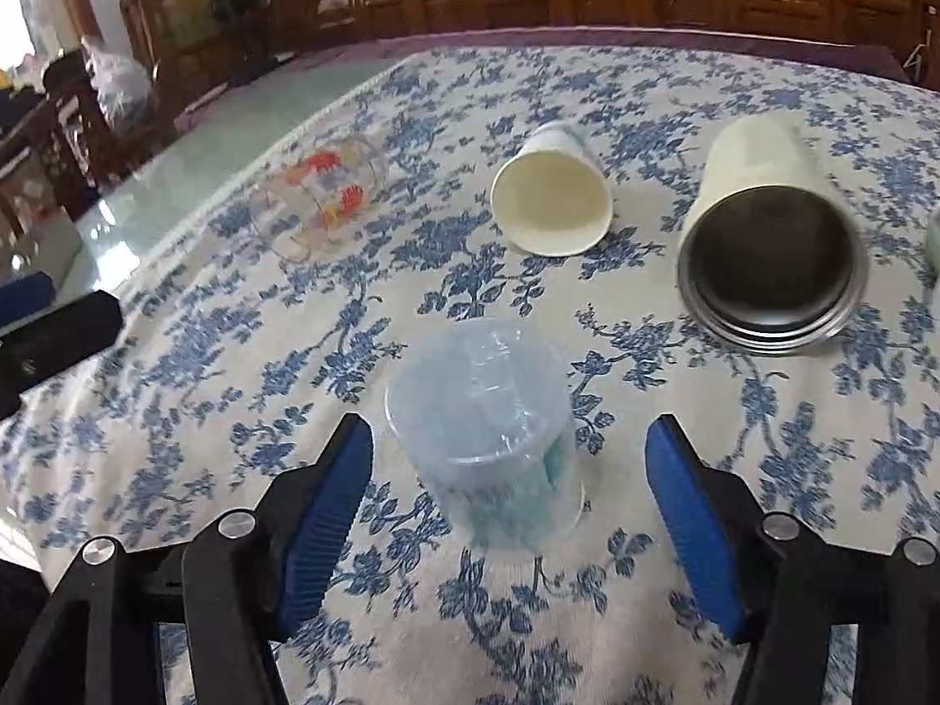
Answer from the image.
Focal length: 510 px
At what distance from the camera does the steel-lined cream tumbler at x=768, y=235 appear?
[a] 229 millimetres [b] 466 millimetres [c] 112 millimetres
a
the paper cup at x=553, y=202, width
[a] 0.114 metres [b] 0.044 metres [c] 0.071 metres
c
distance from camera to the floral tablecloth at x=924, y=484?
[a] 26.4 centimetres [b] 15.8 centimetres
b
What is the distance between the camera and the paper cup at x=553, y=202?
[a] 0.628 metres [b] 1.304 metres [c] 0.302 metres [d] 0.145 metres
c
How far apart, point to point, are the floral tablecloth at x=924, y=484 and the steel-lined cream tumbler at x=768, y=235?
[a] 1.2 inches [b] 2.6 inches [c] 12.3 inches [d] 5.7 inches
d
